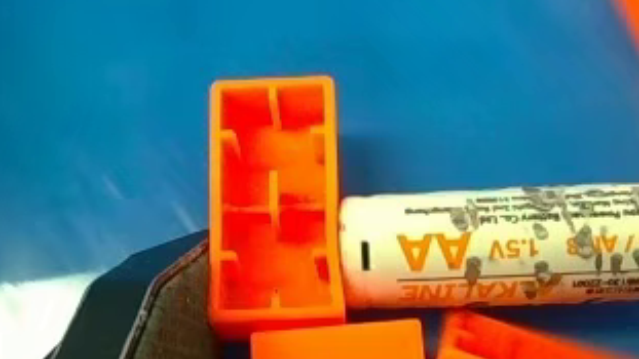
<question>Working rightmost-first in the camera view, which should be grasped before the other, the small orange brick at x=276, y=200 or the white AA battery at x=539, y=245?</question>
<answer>the white AA battery</answer>
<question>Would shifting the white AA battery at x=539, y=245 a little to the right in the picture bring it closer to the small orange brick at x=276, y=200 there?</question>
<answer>no</answer>
